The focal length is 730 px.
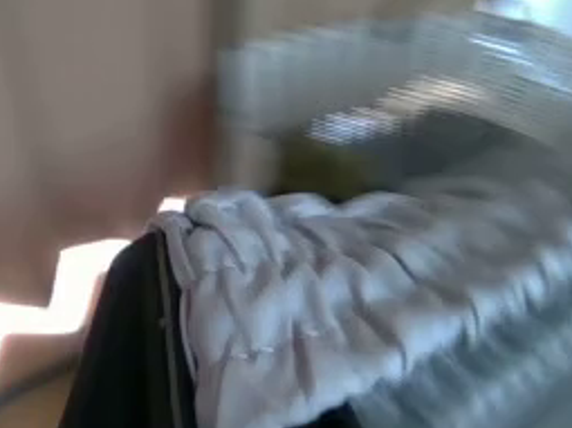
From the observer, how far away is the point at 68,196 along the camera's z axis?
3.323 ft

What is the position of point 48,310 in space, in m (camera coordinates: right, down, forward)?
(-0.374, 0.150, 1.108)

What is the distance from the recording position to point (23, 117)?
0.85m

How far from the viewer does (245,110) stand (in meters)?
0.93

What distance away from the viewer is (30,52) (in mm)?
819

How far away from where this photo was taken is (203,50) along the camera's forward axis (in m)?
1.00

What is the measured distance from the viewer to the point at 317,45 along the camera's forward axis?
929 millimetres

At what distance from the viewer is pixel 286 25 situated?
107.2 centimetres

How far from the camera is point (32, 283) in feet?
3.48

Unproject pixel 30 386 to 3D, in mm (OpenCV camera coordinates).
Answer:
(-386, 260, 1049)

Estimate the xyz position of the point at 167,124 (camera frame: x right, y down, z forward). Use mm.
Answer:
(-169, -125, 1032)

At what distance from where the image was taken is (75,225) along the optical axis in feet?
3.48
